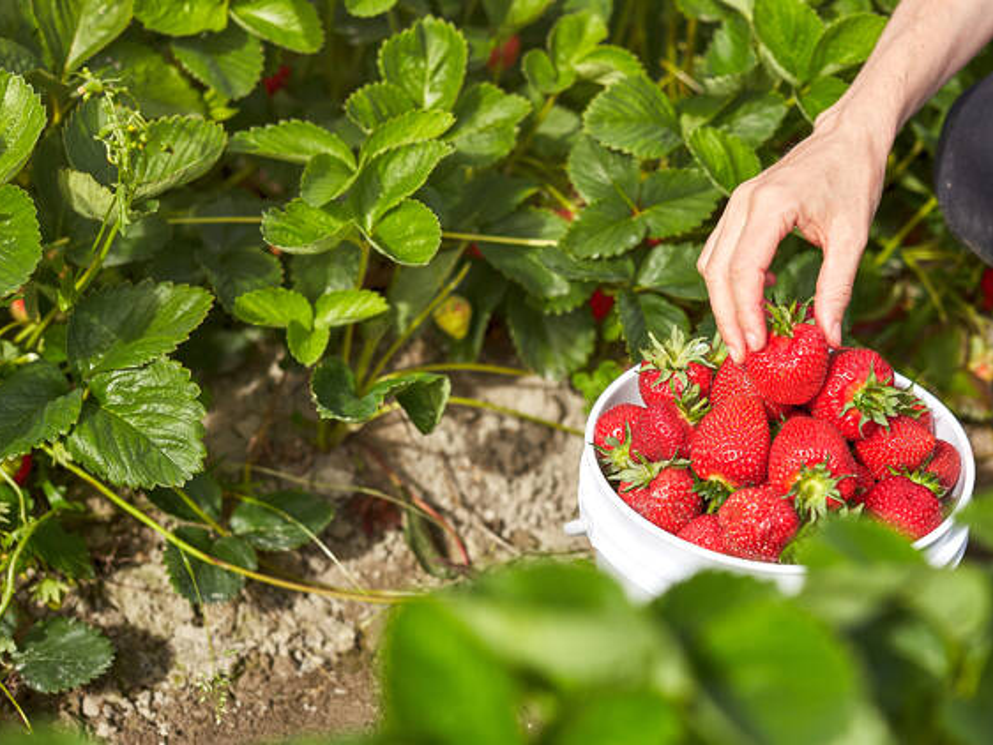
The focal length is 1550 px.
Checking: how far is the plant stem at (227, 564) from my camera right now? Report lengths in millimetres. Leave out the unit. 953
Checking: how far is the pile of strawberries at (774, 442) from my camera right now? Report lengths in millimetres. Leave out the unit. 846
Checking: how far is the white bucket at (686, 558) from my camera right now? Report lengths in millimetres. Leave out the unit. 788
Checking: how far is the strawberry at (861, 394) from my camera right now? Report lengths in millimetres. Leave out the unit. 862
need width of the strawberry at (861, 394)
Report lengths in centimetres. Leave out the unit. 4.8
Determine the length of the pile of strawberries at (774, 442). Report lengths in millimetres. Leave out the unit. 197
